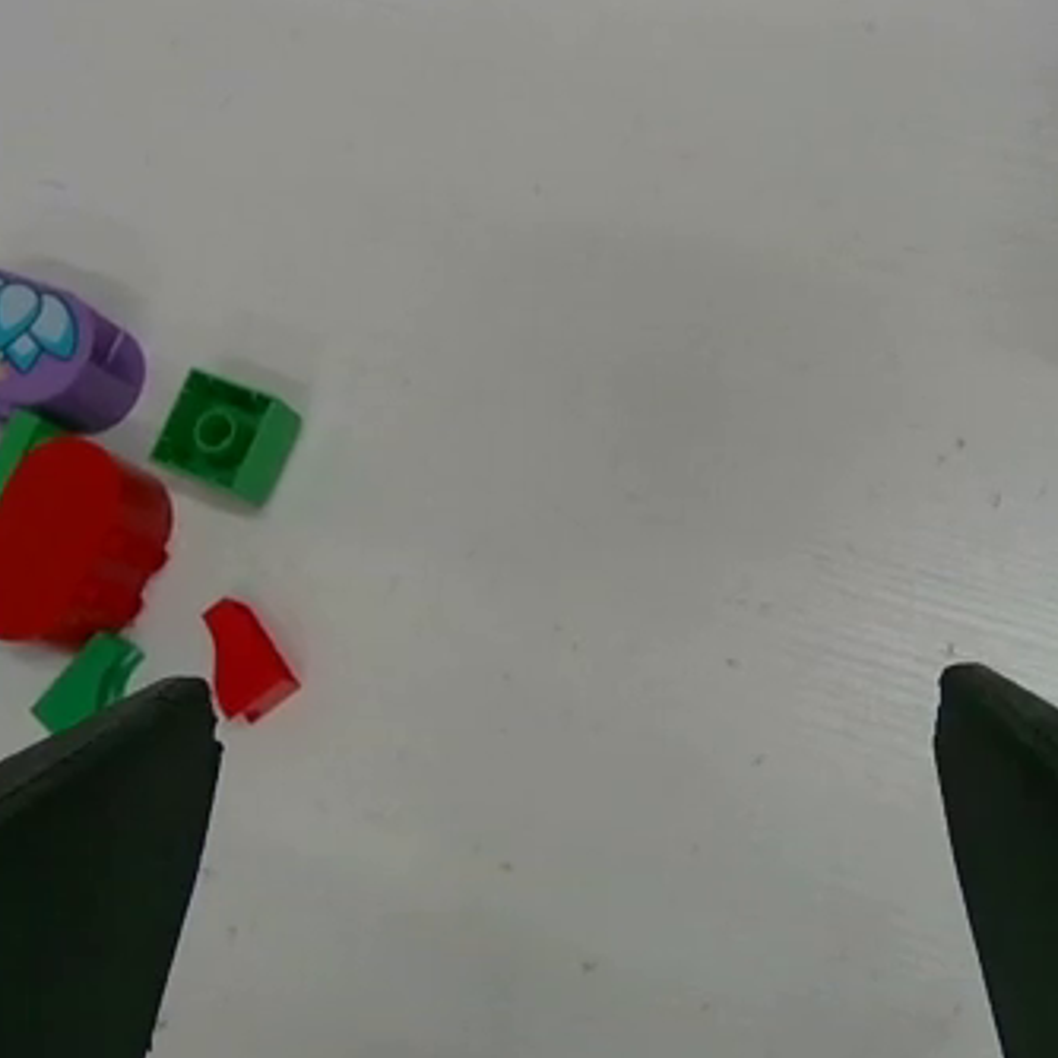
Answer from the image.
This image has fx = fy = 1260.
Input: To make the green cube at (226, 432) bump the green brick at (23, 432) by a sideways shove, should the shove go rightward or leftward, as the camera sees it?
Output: leftward
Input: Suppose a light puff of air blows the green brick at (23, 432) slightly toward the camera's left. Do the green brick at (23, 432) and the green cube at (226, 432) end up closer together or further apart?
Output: further apart
